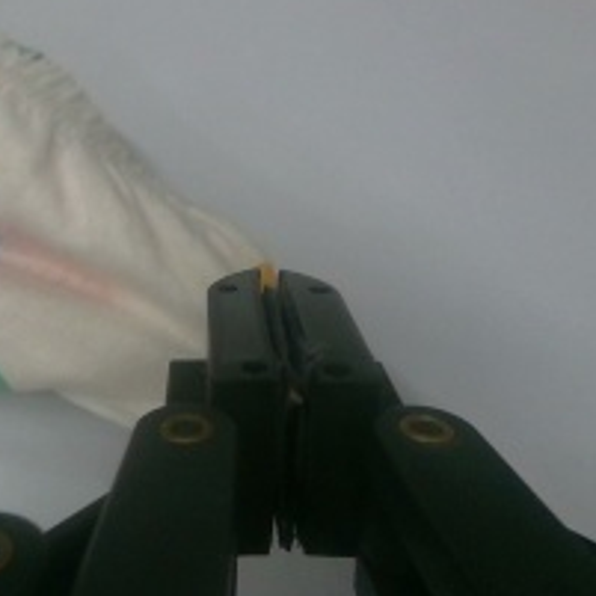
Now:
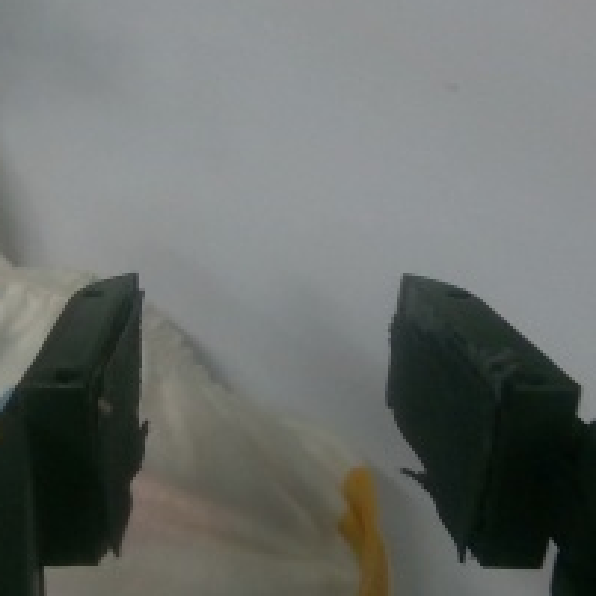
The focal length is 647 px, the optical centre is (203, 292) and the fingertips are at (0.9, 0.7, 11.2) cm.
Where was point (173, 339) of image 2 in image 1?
[85, 113]
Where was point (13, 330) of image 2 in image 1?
out of view
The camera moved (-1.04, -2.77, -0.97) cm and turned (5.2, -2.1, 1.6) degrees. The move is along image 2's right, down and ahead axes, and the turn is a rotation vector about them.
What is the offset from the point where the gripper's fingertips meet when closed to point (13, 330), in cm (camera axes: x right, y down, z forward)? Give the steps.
In image 1: out of view, so can't triangulate
Depth: about 12.1 cm
Right of the camera = (x - centre x) * depth / focal length = (13 - 203) * 12.1 / 647 = -3.6 cm
Down from the camera = (y - centre y) * depth / focal length = (330 - 292) * 12.1 / 647 = 0.7 cm
Offset = (right, down, depth) - fingertips = (-3.6, 0.7, 12.1) - (0.9, 0.7, 11.2) = (-4.5, 0.0, 0.9) cm
Between the fingers? maybe
